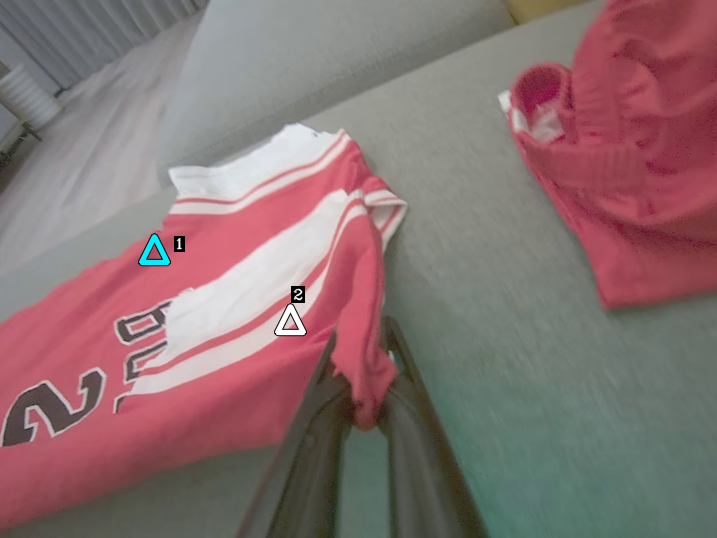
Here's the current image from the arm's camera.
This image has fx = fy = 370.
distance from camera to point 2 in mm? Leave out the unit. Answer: 184
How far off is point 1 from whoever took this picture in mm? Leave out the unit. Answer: 278
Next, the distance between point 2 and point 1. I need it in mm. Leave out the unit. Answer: 156
